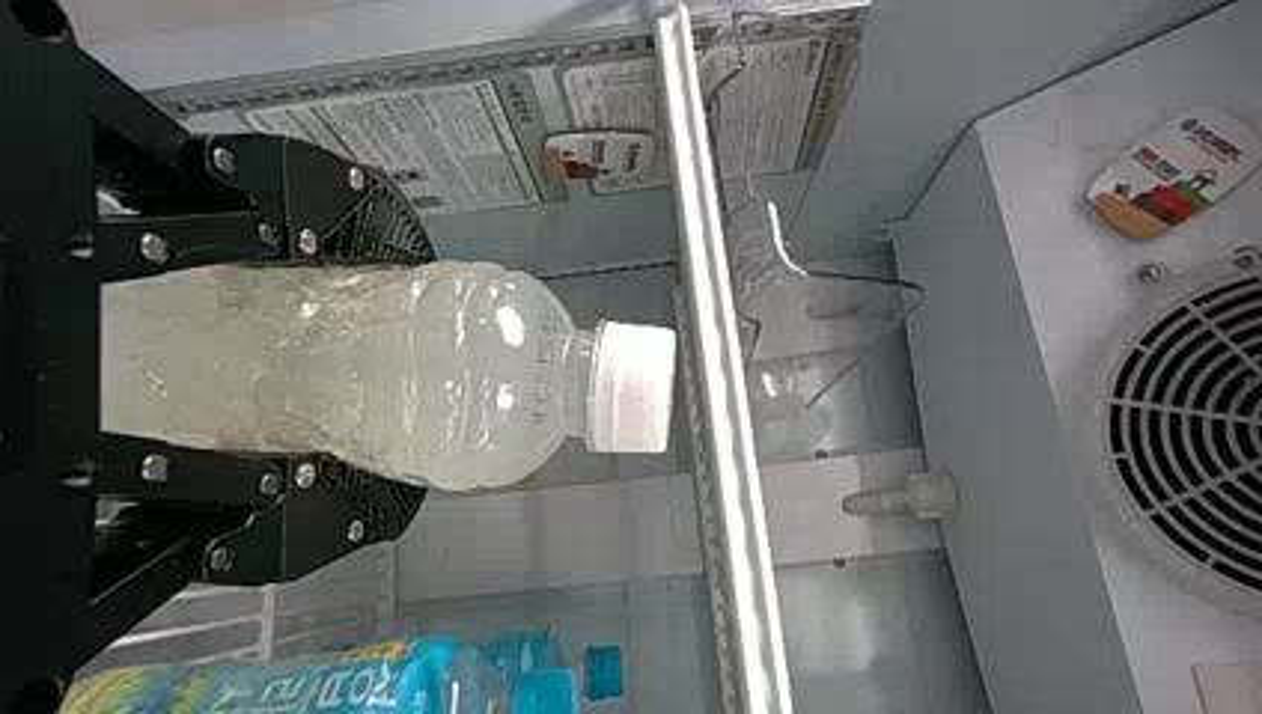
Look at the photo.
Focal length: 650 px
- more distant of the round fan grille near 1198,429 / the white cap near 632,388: The round fan grille.
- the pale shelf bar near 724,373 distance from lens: 24 cm.
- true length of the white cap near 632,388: 3 cm.
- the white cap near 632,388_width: 2 cm.
